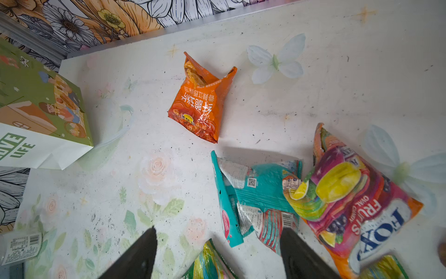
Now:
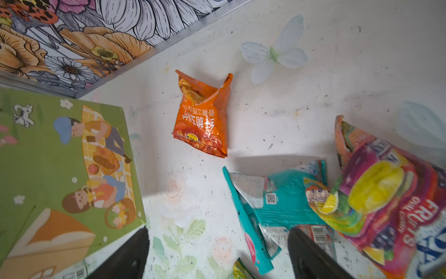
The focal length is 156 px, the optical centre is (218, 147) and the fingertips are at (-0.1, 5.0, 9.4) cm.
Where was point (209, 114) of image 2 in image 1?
[209, 99]
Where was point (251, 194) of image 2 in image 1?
[234, 176]
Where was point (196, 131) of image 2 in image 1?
[193, 113]
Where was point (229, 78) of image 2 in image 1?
[233, 71]
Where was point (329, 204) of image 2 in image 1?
[300, 190]
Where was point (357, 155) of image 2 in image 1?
[328, 153]
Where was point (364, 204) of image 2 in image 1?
[327, 194]
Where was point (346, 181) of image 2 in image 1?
[317, 172]
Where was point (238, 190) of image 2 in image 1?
[223, 172]
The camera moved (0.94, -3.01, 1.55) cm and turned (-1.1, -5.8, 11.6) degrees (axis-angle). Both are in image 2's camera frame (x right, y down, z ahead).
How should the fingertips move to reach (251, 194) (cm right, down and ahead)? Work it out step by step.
Same point in image 1: (234, 176)
Lens distortion: small
Without the rotation = (234, 176) rotated by (1.1, 5.8, -11.6) degrees = (255, 168)
Disparity in y = 168 - 194 = -26 px
Pixels from centre = 168 - 147 = 21 px
Depth = (focal length × move down - pixels from centre × move ahead) / disparity = (156 × (-3.01) - 21 × 1.55) / (-26) = (-469.56 - 32.55) / (-26) = -502.11 / (-26) = 19.3 cm
Right of the camera ≈ 4.0 cm
Down from the camera ≈ 5.4 cm
Offset = (right, down, depth) - fingertips = (4.0, 5.4, 19.3) - (-0.1, 5.0, 9.4) = (4.1, 0.4, 9.9) cm
Between the fingers? no
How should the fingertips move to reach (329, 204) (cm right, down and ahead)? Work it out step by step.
Same point in image 1: (300, 190)
Lens distortion: small
Without the rotation = (300, 190) rotated by (1.1, 5.8, -11.6) degrees = (328, 169)
Disparity in y = 169 - 204 = -35 px
Pixels from centre = 169 - 147 = 22 px
Depth = (focal length × move down - pixels from centre × move ahead) / disparity = (156 × (-3.01) - 22 × 1.55) / (-35) = (-469.56 - 34.1) / (-35) = -503.66 / (-35) = 14.4 cm
Right of the camera ≈ 10.3 cm
Down from the camera ≈ 4.9 cm
Offset = (right, down, depth) - fingertips = (10.3, 4.9, 14.4) - (-0.1, 5.0, 9.4) = (10.4, -0.1, 5.0) cm
Between the fingers? no
